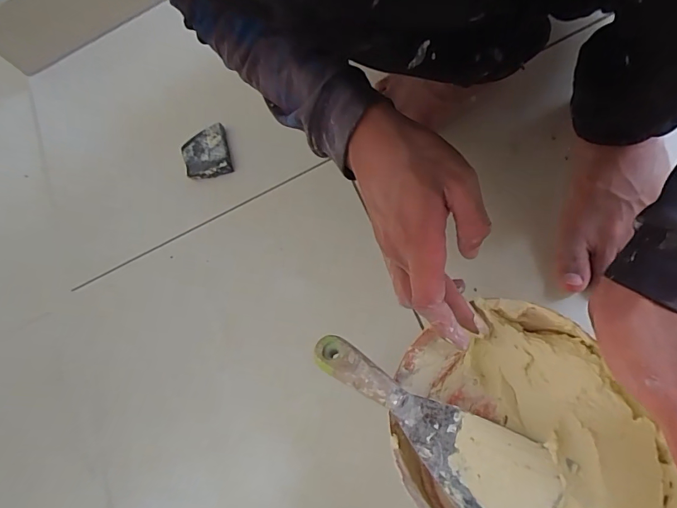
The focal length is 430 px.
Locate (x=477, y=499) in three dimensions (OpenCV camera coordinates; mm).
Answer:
(88, 156, 257)

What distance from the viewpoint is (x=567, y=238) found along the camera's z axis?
16.10 inches

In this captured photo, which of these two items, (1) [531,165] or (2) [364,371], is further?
(1) [531,165]

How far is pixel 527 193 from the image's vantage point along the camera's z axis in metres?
0.482

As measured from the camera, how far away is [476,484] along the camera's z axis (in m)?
0.262

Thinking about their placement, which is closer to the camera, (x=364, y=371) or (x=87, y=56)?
(x=364, y=371)

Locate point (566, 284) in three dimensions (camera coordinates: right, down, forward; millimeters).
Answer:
(221, 29, 401)

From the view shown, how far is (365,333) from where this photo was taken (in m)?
0.461

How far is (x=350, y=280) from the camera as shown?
19.45 inches

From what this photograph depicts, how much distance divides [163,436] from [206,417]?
51 mm

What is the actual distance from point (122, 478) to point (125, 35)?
726 millimetres

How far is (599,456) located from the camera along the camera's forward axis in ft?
0.794

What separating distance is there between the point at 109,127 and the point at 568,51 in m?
0.701

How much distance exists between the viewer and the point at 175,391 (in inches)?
19.08

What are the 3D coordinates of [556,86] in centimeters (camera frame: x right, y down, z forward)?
(23.2, -17.7, 45.6)

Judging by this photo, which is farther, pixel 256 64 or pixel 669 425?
pixel 256 64

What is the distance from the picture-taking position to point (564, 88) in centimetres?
45.4

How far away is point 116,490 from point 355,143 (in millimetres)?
449

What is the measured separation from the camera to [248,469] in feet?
1.434

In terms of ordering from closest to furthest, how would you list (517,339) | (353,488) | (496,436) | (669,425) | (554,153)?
(669,425) → (496,436) → (517,339) → (353,488) → (554,153)

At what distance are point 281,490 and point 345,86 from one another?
0.382 metres

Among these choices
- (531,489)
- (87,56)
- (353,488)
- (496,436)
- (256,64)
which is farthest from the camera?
(87,56)

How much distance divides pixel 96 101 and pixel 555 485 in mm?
847
